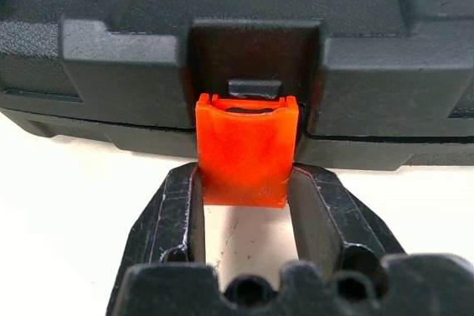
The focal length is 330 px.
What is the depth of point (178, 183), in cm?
8.7
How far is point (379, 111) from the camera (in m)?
0.084
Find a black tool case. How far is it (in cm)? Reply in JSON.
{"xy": [101, 53], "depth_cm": 8.2}
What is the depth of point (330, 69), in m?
0.074
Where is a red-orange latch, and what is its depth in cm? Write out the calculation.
Pixel: (246, 137)
Endpoints: (198, 149), (293, 152)
Size in pixels = sqrt((293 - 198)^2 + (152 - 149)^2) = 95 px
True size: about 2.8 cm
Distance from the camera = focal length * true size / size in pixels = 330 * 2.8 / 95 = 9.7 cm
